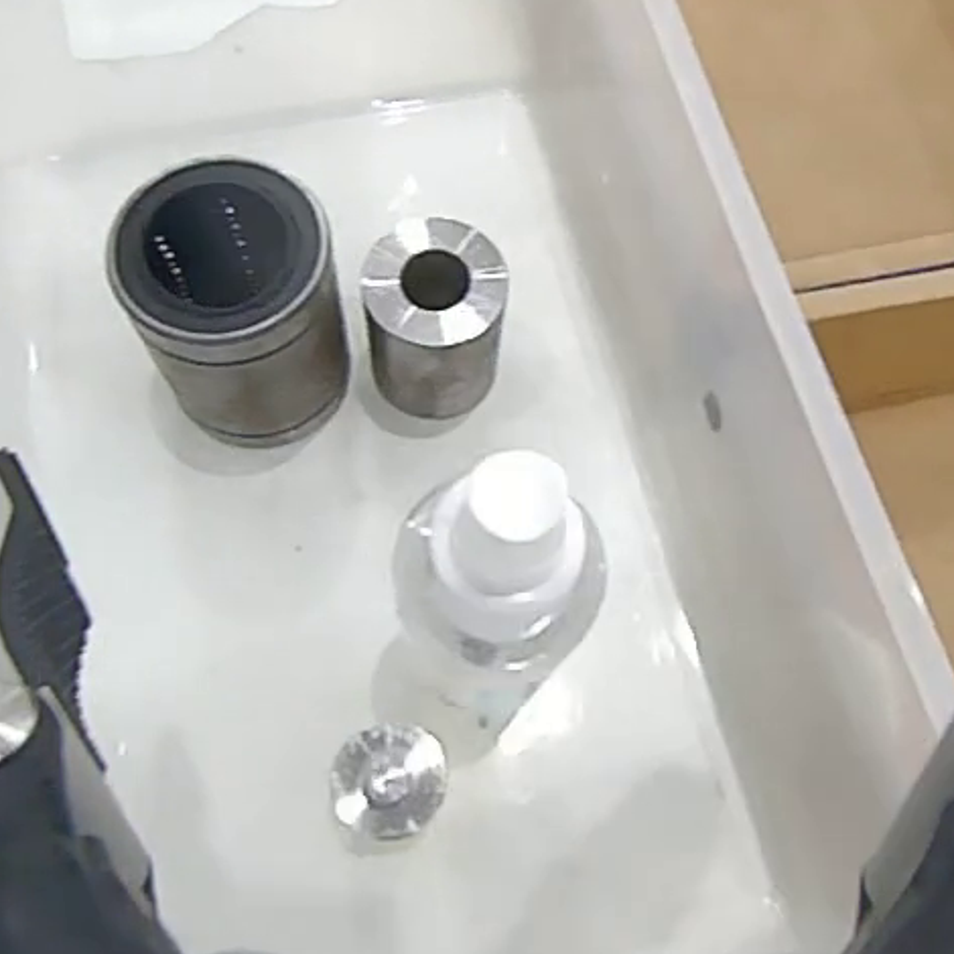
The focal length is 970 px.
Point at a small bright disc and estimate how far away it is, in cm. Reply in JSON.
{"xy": [390, 784], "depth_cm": 20.6}
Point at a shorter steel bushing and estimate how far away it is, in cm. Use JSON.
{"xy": [441, 311], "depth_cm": 26.5}
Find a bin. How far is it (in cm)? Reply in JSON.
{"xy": [701, 173], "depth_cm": 22.2}
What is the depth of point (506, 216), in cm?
32.1
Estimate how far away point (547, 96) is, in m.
0.333
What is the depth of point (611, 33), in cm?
26.3
